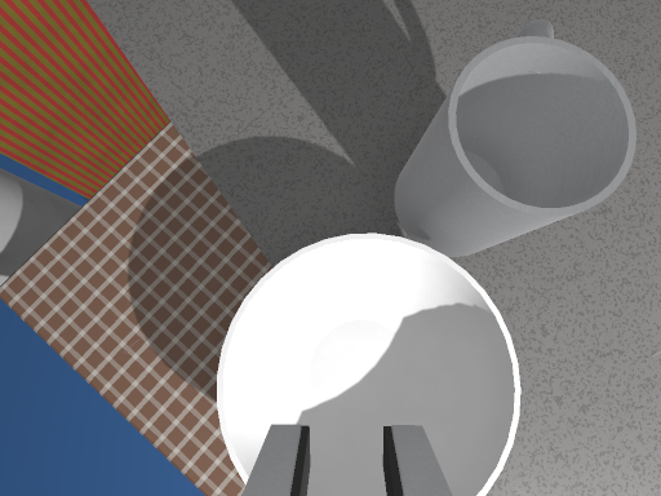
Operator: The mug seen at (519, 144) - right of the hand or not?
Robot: yep
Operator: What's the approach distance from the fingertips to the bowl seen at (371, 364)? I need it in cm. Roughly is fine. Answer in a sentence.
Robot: For the fingertips to be even with the bowl seen at (371, 364), the arm must advance 14 cm.
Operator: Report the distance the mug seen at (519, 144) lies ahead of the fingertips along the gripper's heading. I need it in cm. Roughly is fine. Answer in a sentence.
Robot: Moving straight along its axis, the tool tip reaches the level of the mug seen at (519, 144) after 15 cm.
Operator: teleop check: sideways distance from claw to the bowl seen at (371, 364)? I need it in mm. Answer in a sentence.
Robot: The lateral offset of the bowl seen at (371, 364) from the gripper fingertips is 15 mm right.
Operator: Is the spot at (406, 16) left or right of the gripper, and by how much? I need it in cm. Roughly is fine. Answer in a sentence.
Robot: In the left-right direction, the spot at (406, 16) is displaced from the claw by 4 cm right.
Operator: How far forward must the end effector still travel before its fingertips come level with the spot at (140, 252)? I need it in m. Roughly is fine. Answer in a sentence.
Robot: The spot at (140, 252) lies ahead of the gripper tips, along the gripper axis, by 0.16 m.
